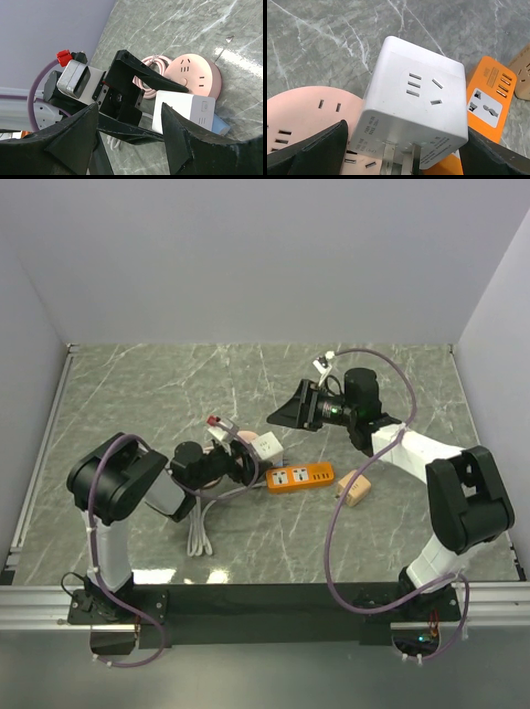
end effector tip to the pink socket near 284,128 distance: 7.9 cm
